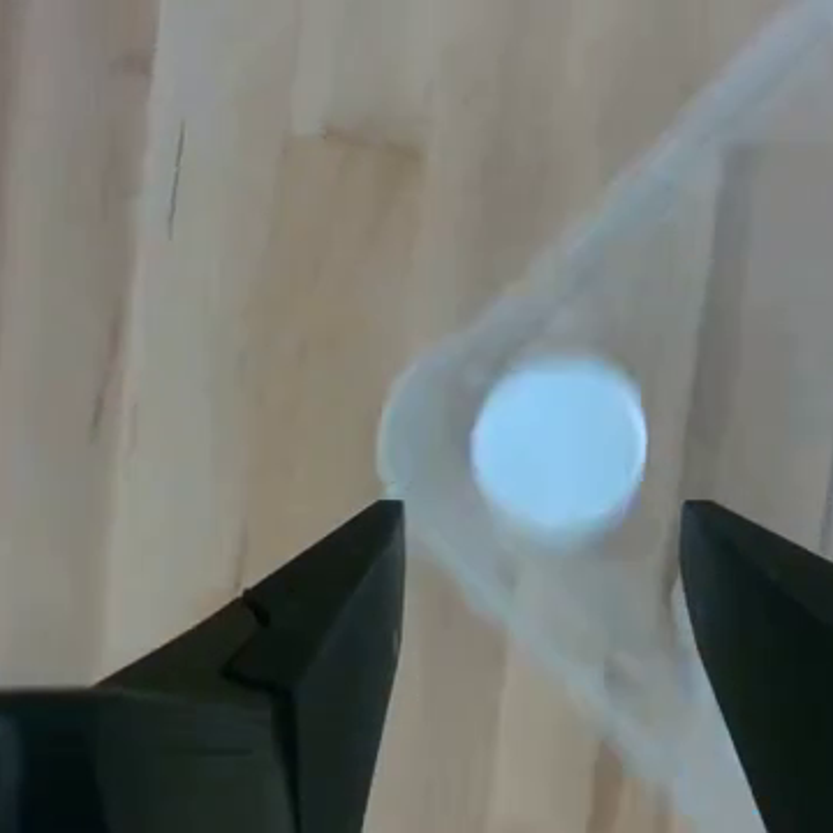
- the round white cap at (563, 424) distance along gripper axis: 4.8cm
